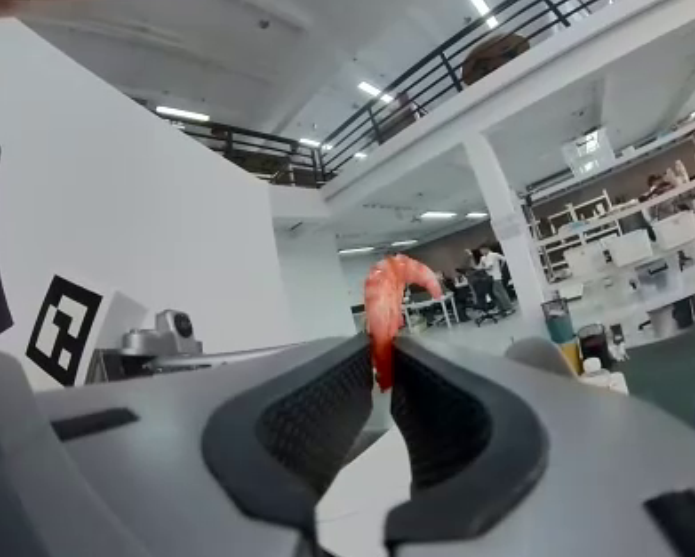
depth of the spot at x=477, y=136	2.13 m
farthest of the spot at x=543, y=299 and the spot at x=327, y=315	the spot at x=327, y=315
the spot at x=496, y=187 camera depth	2.13 m
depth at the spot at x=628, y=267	1.48 m
